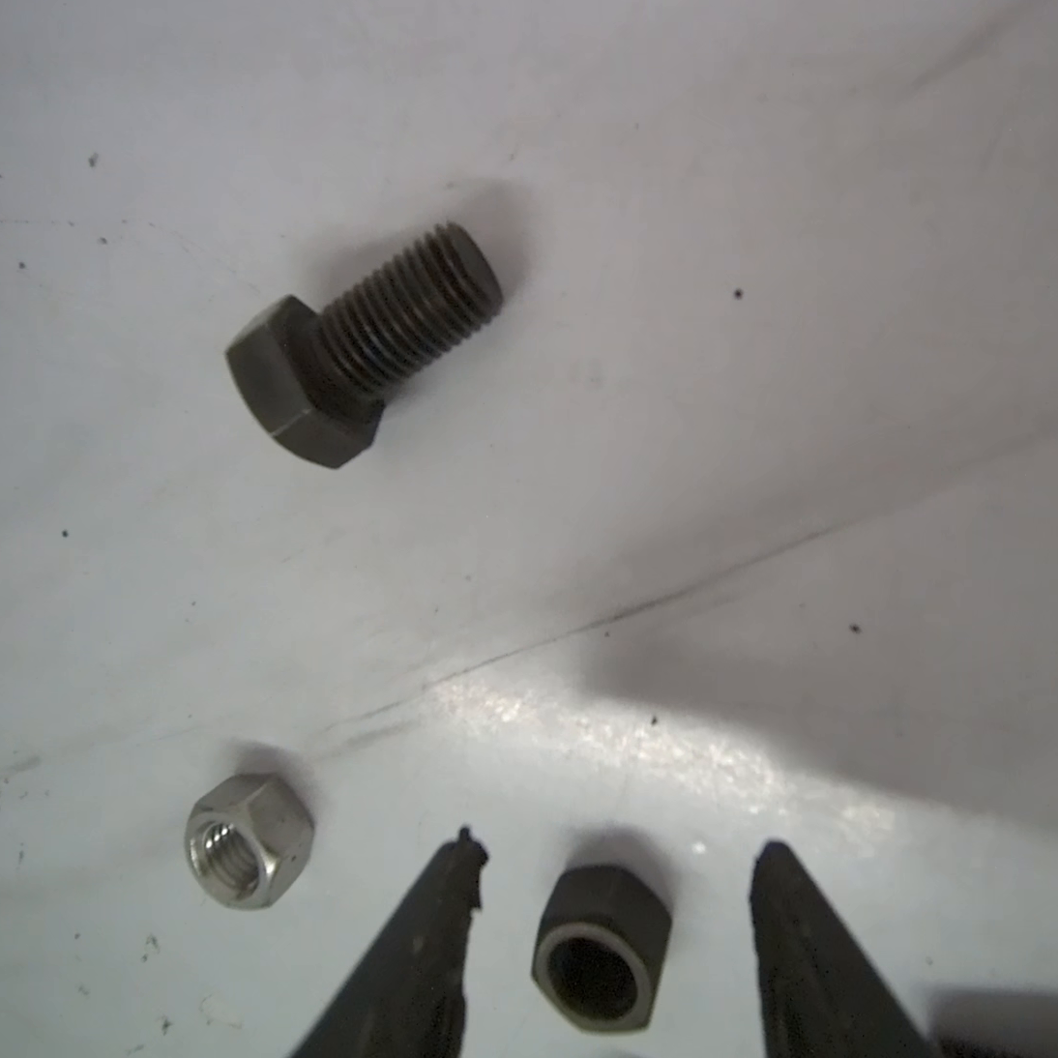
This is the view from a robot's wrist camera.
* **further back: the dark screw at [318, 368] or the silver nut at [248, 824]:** silver nut
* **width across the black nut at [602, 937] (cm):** 2.3
